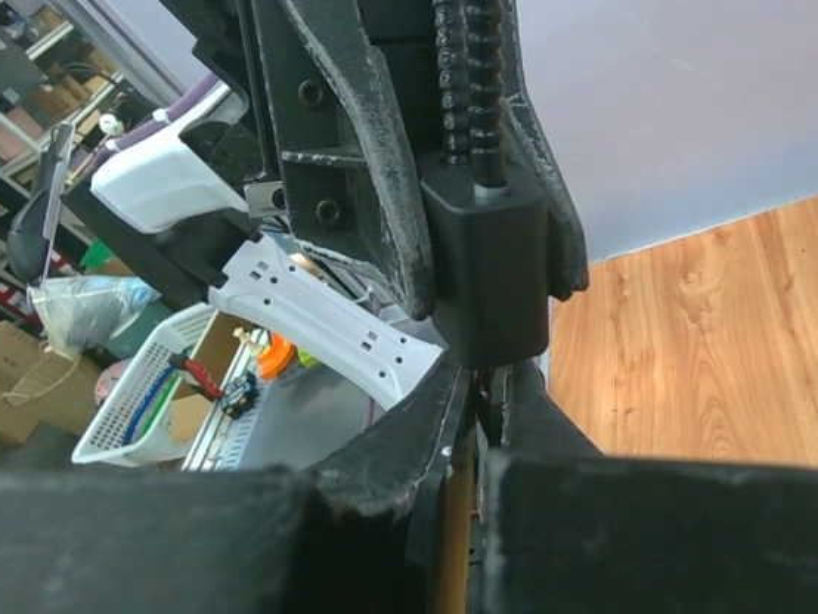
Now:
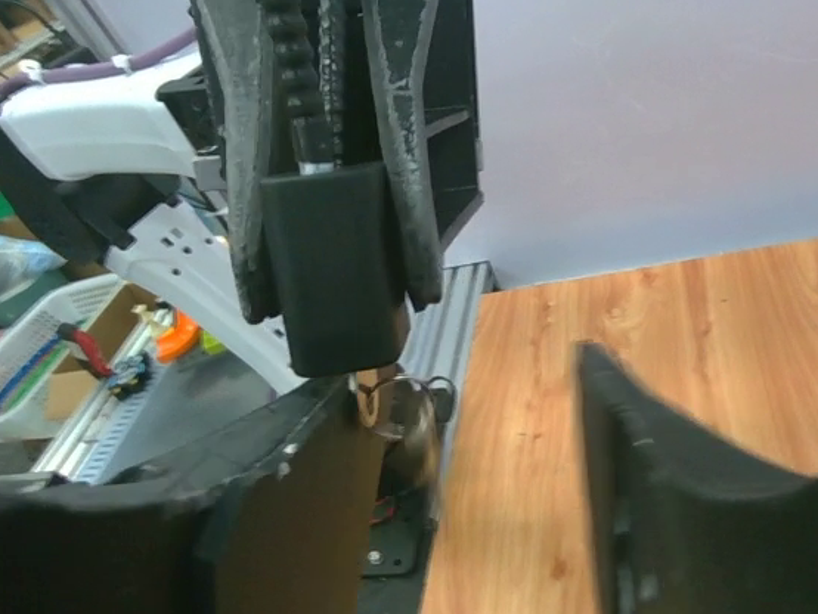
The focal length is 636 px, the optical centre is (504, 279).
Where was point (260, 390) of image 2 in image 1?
[358, 397]
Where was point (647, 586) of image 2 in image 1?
on the gripper
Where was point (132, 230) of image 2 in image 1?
[224, 270]
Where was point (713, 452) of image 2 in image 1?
on the gripper
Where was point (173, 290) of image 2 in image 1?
[267, 317]
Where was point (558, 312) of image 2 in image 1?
[633, 284]
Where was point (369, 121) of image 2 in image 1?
moved
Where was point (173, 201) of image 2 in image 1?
[256, 236]
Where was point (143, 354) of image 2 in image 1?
[247, 374]
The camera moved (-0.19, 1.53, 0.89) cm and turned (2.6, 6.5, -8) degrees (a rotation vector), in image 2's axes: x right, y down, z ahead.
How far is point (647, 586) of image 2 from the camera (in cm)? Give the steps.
Same point in image 1: it moves with the camera, so can't triangulate
Depth ≈ 6.8 cm
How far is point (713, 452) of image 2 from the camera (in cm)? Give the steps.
Same point in image 1: it moves with the camera, so can't triangulate
Depth ≈ 8.0 cm
